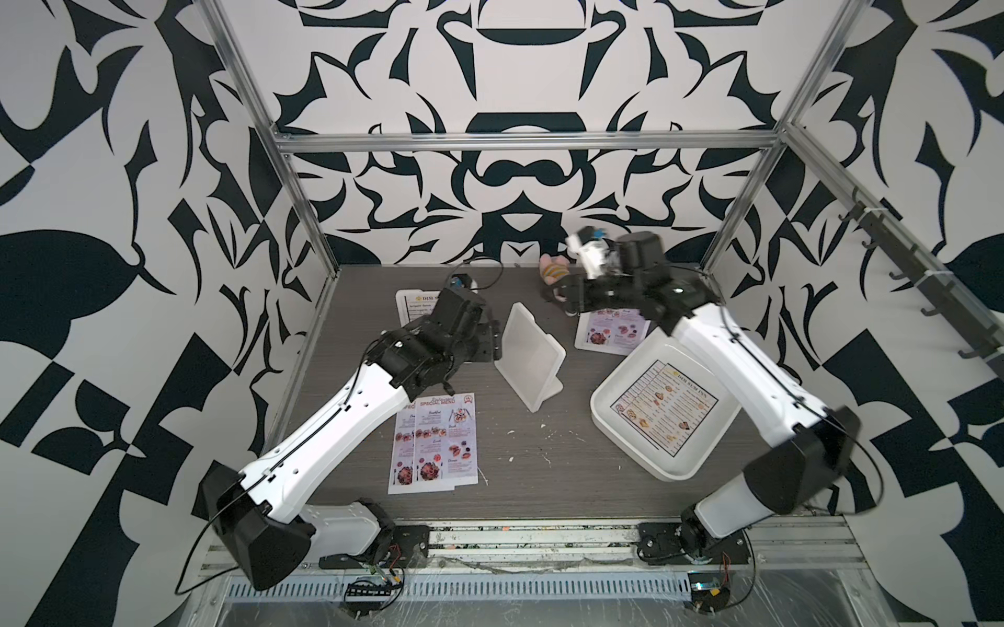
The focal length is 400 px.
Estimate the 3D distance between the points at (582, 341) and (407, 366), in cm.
62.8
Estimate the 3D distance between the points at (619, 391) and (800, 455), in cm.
55.2
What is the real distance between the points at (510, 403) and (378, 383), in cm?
52.5
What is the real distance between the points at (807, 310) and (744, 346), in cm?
53.6
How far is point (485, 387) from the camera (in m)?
0.97
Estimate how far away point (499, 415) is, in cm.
92.1
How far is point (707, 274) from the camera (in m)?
1.27
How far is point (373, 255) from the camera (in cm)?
124.3
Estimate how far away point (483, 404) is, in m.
0.94
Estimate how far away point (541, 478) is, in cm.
83.5
